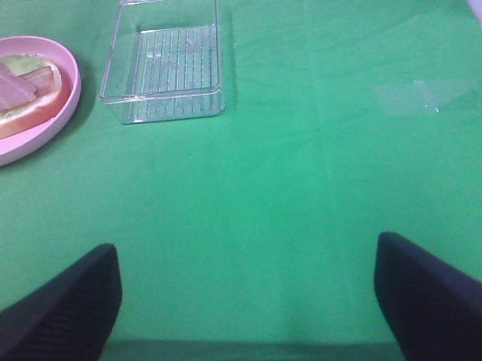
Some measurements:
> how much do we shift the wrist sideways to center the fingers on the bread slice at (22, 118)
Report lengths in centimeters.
Estimate: 24.2 centimetres left.
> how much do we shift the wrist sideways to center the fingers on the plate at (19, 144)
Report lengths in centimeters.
Estimate: 22.7 centimetres left.
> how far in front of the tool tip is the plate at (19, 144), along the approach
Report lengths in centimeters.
It's 28.4 centimetres.
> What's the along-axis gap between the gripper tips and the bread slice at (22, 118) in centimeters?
Still 32.9 centimetres.
